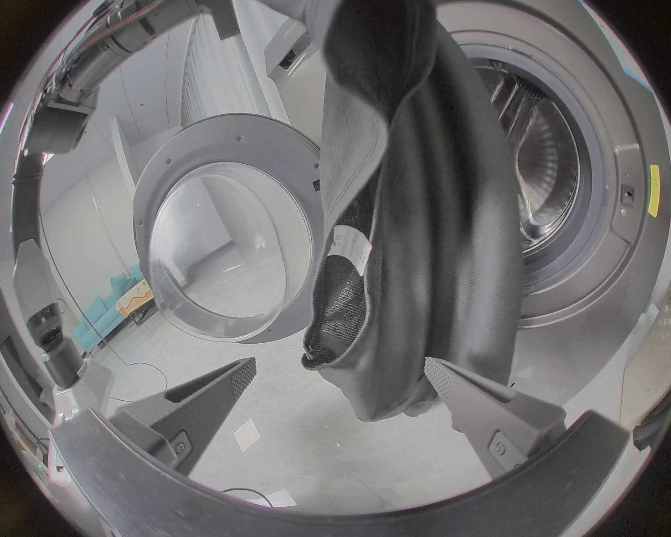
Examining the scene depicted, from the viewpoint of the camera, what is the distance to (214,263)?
0.982 feet

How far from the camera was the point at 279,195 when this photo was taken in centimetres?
26.9

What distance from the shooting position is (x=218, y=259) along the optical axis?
298 mm

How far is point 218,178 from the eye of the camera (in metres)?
0.239

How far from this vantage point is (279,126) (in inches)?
8.90

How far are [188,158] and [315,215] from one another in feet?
0.775

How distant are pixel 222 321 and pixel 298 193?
301 millimetres

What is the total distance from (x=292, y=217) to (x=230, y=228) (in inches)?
4.32

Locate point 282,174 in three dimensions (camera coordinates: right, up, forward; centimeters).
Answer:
(-8.2, 14.5, 25.6)

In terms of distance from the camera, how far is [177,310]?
31.5cm

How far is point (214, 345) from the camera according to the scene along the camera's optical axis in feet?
2.722

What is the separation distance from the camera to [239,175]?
24.5 cm

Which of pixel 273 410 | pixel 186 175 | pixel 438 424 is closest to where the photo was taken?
pixel 186 175

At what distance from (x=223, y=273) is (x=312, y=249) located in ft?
0.586

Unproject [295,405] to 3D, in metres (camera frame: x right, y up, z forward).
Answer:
(-0.124, -0.418, 0.469)

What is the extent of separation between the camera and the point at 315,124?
271mm

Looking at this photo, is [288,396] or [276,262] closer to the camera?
[276,262]

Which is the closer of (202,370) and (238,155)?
(238,155)

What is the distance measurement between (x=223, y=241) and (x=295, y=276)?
0.476 ft

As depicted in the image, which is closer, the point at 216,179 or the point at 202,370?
the point at 216,179

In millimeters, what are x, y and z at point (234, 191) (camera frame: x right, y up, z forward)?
(-162, 123, 253)

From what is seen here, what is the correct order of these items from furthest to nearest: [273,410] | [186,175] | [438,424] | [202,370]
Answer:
[202,370] → [273,410] → [438,424] → [186,175]

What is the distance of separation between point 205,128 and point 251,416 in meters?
0.753
